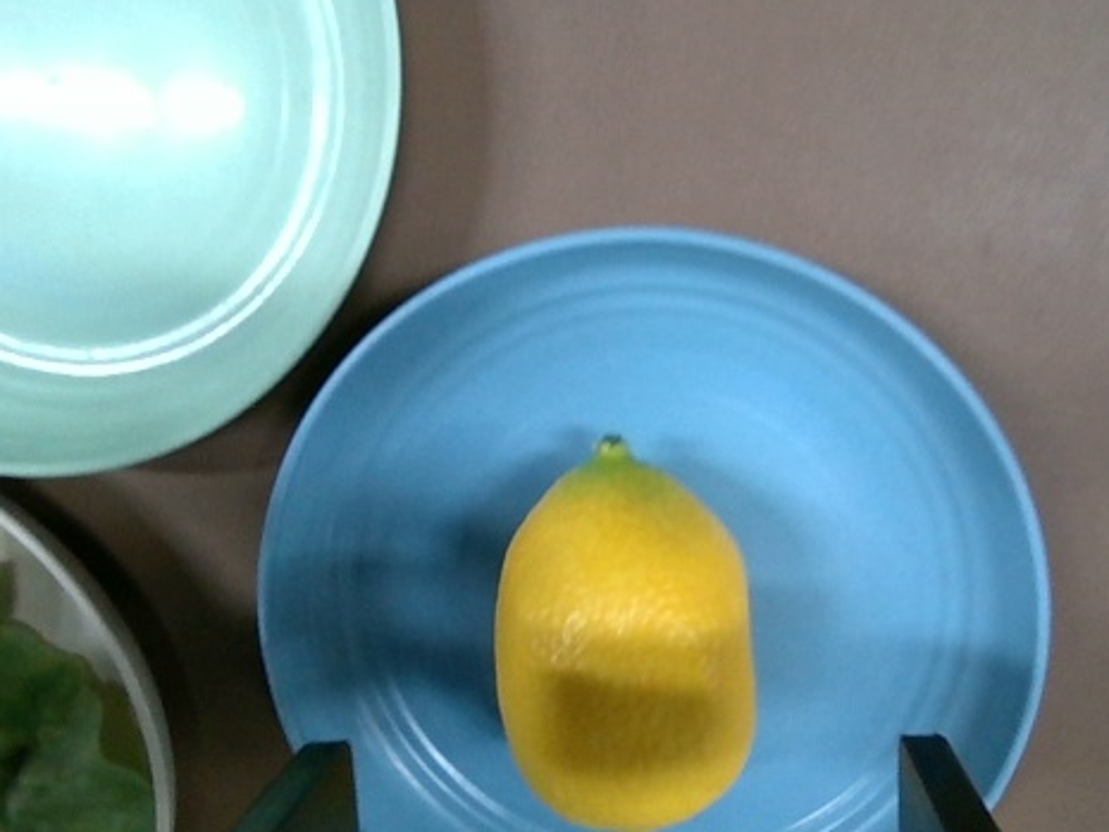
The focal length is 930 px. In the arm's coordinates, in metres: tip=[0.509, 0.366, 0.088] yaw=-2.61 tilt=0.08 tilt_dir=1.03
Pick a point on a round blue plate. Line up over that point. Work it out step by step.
Round blue plate: pixel (876, 458)
Where the gripper would land: (646, 682)
Gap right in the picture ≈ 0.054 m
Gap up in the picture ≈ 0.035 m
Picture right, in the arm's axes = (cos(yaw), sin(yaw)) = (cos(-2.61), sin(-2.61)) = (-0.862, -0.507)
Picture up, in the arm's axes = (-sin(yaw), cos(yaw)) = (0.507, -0.862)
Move = gap right * picture right + gap up * picture up = 0.054 * (-0.862, -0.507) + 0.035 * (0.507, -0.862) = (-0.029, -0.058) m
Target = tip + move = (0.509, 0.366) + (-0.029, -0.058) = (0.480, 0.308) m
Distance to move = sqrt((-0.029)^2 + (-0.058)^2) = 0.065 m
Lined up to begin with (within 0.02 m)? 0.065 >= 0.02, so no
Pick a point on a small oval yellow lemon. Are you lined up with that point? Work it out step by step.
Small oval yellow lemon: pixel (626, 637)
Where the gripper would land: (646, 682)
Gap right in the picture ≈ -0.004 m
Gap up in the picture ≈ 0.009 m
Picture right, in the arm's axes = (cos(yaw), sin(yaw)) = (cos(-2.61), sin(-2.61)) = (-0.862, -0.507)
Picture up, in the arm's axes = (-sin(yaw), cos(yaw)) = (0.507, -0.862)
Move = gap right * picture right + gap up * picture up = -0.004 * (-0.862, -0.507) + 0.009 * (0.507, -0.862) = (0.008, -0.006) m
Target = tip + move = (0.509, 0.366) + (0.008, -0.006) = (0.517, 0.360) m
Distance to move = sqrt(0.008^2 + (-0.006)^2) = 0.010 m
Lined up (within 0.02 m)? 0.010 < 0.02, so yes
